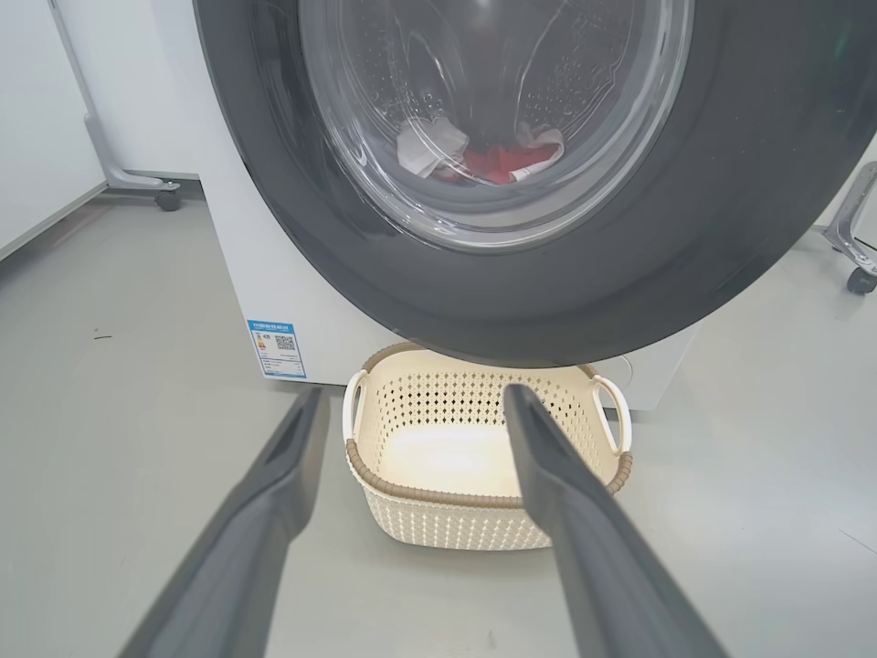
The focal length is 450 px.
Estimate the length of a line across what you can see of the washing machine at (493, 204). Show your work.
Real size ≈ 50.1 cm
Edges: (209, 204), (826, 204)
Size in pixels = 826 - 209 = 617 px
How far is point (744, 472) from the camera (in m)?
0.549
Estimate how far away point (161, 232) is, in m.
1.048
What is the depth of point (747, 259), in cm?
24.2
